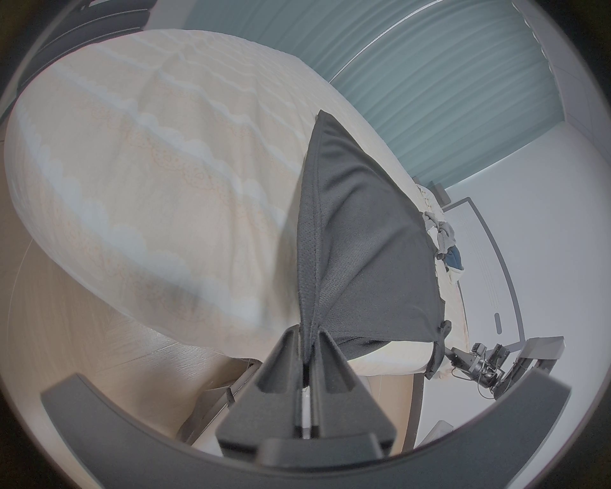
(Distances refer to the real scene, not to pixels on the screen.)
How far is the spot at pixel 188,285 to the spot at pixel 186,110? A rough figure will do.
15 cm
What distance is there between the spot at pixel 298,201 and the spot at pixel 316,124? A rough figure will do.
20 cm
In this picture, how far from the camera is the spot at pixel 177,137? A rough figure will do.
9 cm
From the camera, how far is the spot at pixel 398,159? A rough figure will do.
148 cm
